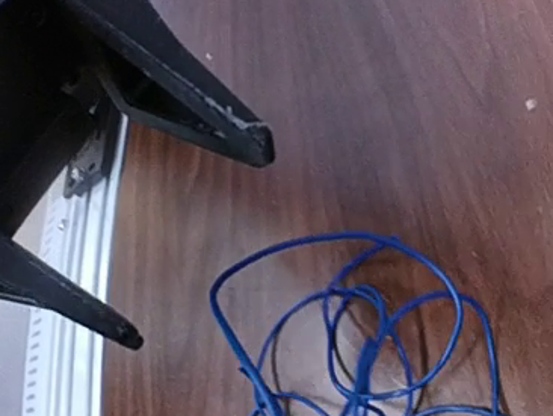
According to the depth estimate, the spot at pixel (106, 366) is 0.312 m from the camera.
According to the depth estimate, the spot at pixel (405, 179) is 0.214 m from the camera.
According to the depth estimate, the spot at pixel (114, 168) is 0.403 m from the camera.
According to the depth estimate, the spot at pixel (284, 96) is 0.289 m from the camera.
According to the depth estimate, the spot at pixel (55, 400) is 0.337 m from the camera.
